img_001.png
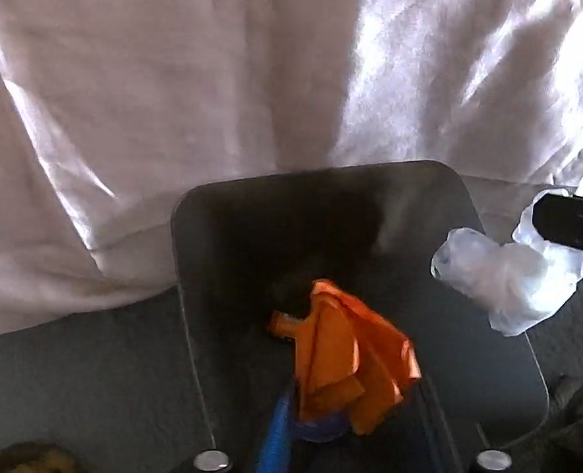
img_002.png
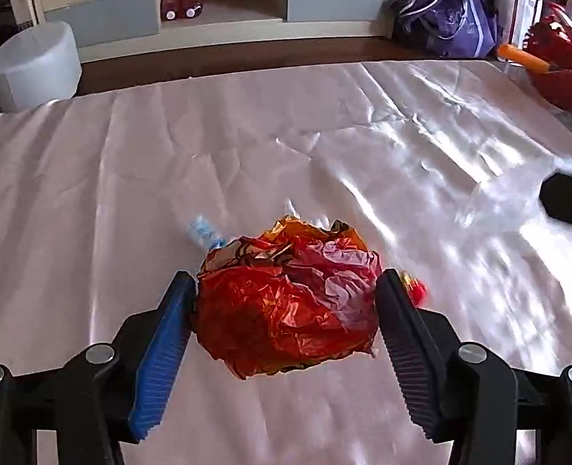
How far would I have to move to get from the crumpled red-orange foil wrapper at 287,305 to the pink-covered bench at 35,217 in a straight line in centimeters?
32.7 cm
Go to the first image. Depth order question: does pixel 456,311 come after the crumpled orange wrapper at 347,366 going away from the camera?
Yes
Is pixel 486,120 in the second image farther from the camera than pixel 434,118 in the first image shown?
Yes
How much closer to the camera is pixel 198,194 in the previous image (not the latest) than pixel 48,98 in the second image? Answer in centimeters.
73.4 cm
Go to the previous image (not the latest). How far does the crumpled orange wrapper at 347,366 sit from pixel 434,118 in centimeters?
18.2 cm
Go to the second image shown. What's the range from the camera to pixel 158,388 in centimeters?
8.3 cm
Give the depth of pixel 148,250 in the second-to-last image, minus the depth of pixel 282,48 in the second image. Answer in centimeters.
-114.5 cm
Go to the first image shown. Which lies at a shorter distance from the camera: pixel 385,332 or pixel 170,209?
Pixel 385,332
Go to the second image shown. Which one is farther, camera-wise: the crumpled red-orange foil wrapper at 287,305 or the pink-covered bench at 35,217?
The pink-covered bench
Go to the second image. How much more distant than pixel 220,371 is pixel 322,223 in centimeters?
8.4 cm
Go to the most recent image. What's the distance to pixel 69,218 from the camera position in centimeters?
32.5 cm
